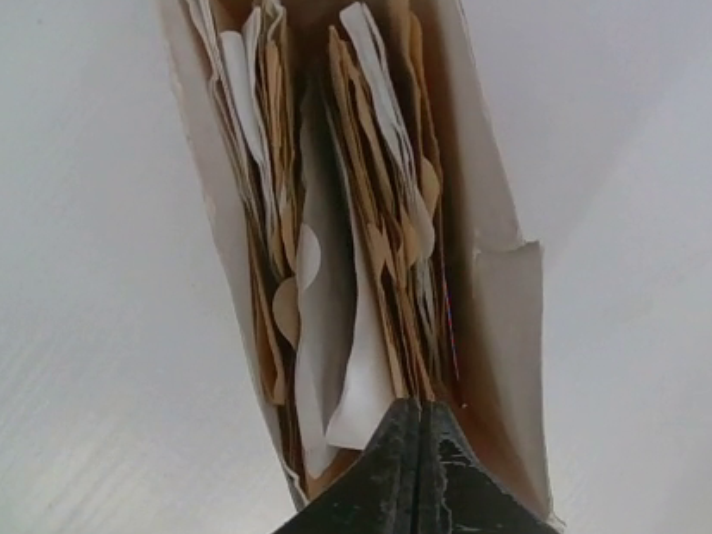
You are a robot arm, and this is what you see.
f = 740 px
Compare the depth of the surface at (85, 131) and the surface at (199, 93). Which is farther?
The surface at (85, 131).

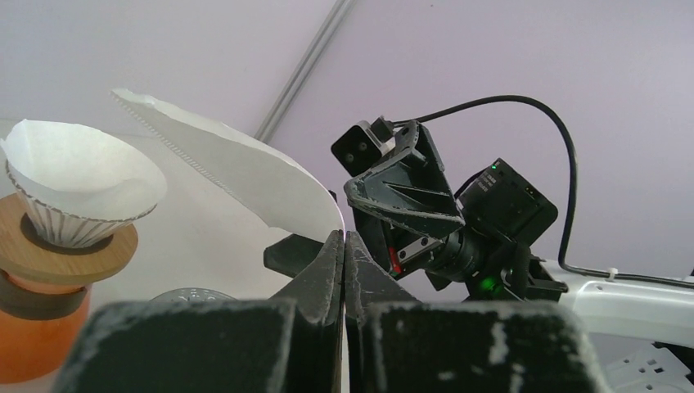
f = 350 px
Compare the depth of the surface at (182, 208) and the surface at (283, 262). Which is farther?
The surface at (182, 208).

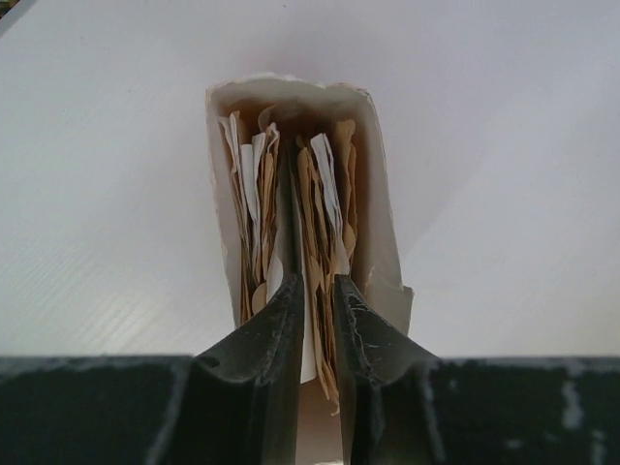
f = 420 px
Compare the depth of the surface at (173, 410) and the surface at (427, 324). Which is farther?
The surface at (427, 324).

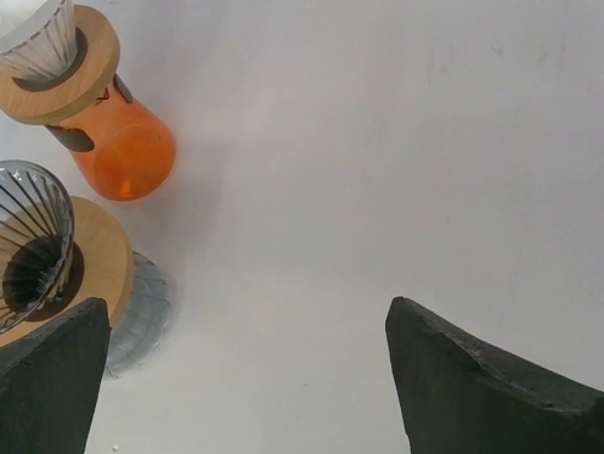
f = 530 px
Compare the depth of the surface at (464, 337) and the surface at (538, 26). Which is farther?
The surface at (538, 26).

